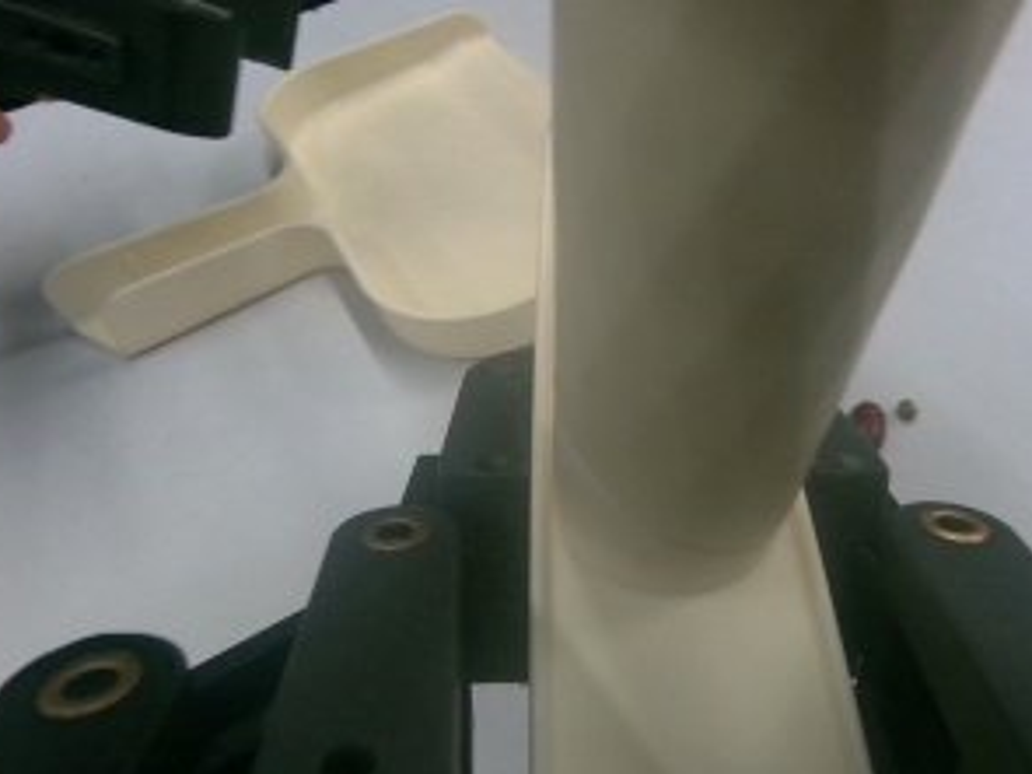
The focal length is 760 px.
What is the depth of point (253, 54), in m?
0.214
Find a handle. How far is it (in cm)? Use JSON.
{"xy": [148, 288], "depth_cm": 21.6}
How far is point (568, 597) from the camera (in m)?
0.074
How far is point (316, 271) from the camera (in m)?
0.241
